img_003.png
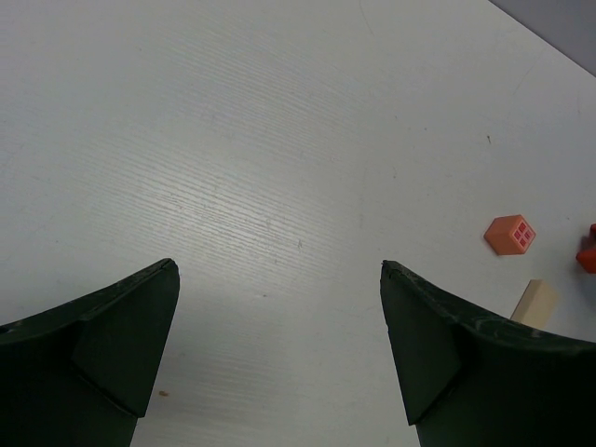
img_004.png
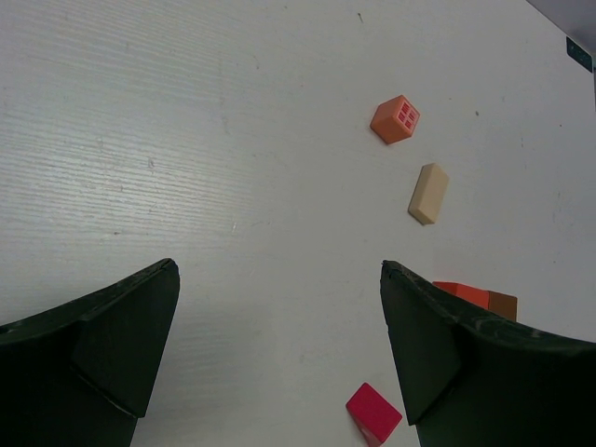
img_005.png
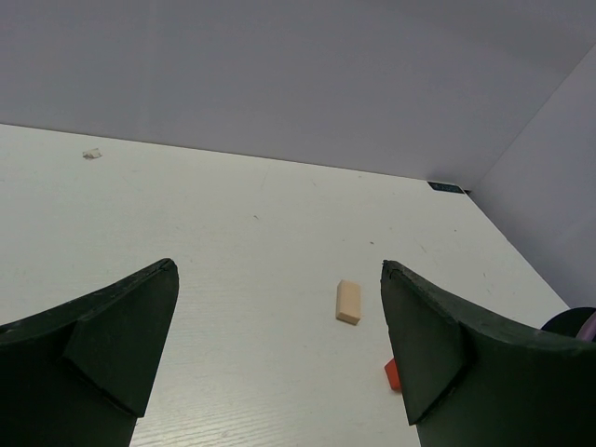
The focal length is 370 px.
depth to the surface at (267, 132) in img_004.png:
29.7 cm
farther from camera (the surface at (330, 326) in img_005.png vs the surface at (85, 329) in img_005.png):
the surface at (330, 326) in img_005.png
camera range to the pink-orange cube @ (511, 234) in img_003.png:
36.3 cm
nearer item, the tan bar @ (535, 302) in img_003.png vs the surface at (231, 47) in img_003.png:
the surface at (231, 47) in img_003.png
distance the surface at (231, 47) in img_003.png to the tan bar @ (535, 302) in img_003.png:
39.9 cm
